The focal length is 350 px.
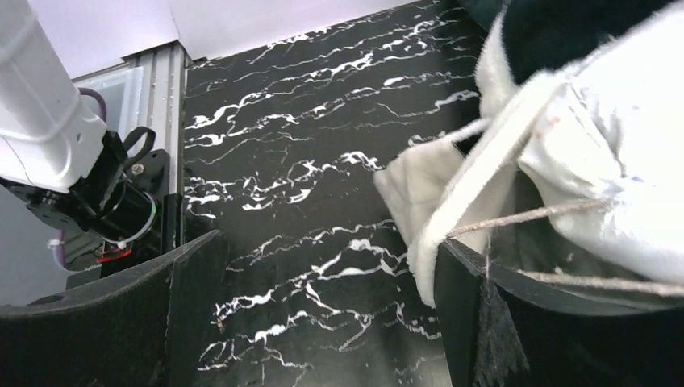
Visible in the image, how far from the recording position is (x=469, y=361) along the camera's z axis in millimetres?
100

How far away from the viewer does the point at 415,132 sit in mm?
403

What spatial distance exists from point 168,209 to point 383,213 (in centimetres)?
24.9

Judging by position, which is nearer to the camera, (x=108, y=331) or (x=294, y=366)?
(x=108, y=331)

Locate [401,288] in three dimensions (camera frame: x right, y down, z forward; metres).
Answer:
(0.054, 0.084, 0.320)

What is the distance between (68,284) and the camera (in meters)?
0.379

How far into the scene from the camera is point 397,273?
1.073ft

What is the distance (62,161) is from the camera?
0.836 ft

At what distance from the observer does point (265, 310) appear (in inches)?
12.99

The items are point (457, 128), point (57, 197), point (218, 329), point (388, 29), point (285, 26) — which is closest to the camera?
point (57, 197)

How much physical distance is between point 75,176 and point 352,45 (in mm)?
374

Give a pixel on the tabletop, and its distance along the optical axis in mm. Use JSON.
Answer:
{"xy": [282, 145], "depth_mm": 425}

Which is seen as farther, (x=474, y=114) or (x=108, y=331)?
(x=474, y=114)

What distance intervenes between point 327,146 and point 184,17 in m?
0.327

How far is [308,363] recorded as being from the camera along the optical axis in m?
0.302

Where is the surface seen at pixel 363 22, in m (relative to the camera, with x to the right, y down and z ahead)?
(0.031, -0.260, 0.517)

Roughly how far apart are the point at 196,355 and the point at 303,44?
0.482m

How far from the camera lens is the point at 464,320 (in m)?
0.105
